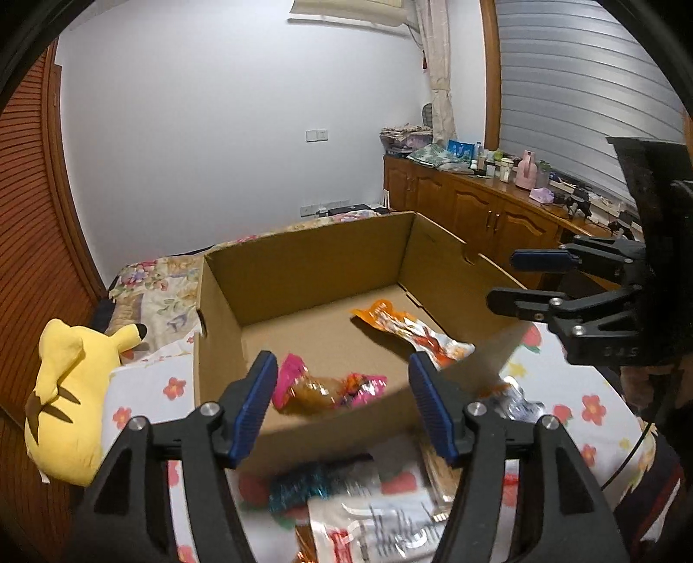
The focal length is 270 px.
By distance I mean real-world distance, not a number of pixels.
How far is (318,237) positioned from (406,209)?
1.870 m

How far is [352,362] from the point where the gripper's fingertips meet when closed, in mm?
195

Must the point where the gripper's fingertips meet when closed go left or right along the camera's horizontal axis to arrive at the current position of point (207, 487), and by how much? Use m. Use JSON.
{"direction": "left", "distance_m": 0.032}

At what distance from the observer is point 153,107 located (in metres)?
1.109

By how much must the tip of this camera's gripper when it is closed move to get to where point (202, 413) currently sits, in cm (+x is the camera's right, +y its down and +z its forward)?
(-4.3, 0.4, -6.3)

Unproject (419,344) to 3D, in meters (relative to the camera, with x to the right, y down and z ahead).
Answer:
(0.094, 0.070, 0.316)

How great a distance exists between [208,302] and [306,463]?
7.33 inches

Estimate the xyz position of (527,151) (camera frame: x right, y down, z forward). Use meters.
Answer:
(1.075, -0.794, 1.123)

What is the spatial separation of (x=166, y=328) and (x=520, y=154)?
2165 millimetres

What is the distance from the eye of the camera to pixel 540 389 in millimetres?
258

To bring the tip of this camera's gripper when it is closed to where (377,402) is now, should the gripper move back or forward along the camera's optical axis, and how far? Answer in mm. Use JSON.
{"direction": "forward", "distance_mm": 23}

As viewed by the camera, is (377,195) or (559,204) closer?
(559,204)

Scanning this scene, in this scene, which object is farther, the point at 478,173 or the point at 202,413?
the point at 478,173

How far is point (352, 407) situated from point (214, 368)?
0.424ft

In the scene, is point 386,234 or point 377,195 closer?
point 386,234

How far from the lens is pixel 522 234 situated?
112.5 cm

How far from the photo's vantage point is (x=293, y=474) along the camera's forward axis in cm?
19.3

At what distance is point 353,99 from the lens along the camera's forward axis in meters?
1.686

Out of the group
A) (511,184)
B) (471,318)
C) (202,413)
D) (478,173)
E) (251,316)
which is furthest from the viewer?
(478,173)

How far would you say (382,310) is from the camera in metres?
0.370

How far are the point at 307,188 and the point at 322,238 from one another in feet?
5.908

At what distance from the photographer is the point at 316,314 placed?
1.276ft

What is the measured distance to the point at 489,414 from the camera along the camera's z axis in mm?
67

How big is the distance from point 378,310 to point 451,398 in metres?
0.294

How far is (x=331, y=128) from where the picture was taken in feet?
5.814

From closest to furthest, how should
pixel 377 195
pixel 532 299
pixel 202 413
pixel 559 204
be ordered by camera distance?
pixel 202 413 < pixel 532 299 < pixel 559 204 < pixel 377 195

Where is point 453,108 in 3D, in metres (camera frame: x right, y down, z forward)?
(0.867, -1.414, 1.622)
